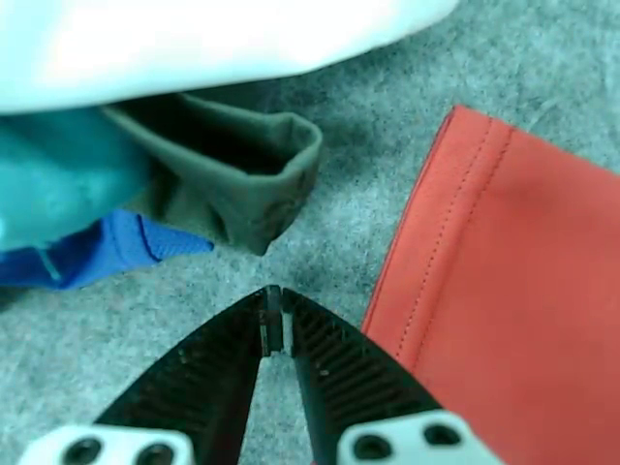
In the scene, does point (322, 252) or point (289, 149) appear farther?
point (322, 252)

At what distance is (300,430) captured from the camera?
0.142 meters

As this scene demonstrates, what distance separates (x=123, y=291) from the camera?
140 millimetres

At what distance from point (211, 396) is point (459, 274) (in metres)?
0.087

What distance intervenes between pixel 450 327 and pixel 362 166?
5.8 centimetres

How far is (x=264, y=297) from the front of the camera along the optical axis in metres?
0.122

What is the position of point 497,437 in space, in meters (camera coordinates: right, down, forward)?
(0.062, 0.066, 0.139)

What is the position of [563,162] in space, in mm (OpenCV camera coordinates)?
(82, -20, 137)

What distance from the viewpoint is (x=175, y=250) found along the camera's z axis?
0.424 ft

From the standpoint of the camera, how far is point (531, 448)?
0.139m

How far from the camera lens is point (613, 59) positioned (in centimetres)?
14.4

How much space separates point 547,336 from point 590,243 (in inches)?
1.26

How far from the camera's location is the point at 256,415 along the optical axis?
14.2cm

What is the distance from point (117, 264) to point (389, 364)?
0.270ft

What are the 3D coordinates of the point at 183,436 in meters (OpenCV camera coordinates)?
(-0.019, 0.035, 0.073)

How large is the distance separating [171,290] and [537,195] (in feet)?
0.389

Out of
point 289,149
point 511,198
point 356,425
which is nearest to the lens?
point 356,425

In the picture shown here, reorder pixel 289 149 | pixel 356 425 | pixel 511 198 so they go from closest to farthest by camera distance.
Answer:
pixel 356 425, pixel 289 149, pixel 511 198

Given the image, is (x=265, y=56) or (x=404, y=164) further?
(x=404, y=164)

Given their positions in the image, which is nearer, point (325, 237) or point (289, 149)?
point (289, 149)

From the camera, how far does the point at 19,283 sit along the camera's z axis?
124 mm

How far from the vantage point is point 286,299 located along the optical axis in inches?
4.77

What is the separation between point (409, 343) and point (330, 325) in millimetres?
41
